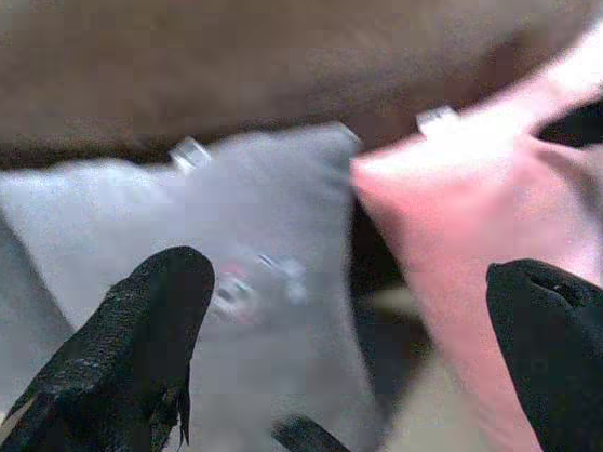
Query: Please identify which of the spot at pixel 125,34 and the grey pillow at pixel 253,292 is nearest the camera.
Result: The grey pillow at pixel 253,292.
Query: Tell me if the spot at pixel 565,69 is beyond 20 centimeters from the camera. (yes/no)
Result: Yes.
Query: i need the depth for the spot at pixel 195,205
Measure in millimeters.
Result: 279 millimeters.
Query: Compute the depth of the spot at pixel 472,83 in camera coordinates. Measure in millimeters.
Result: 342 millimeters.
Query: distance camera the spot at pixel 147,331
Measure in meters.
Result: 0.068 meters.
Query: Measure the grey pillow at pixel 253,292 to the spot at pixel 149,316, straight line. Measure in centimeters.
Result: 21.9 centimeters.
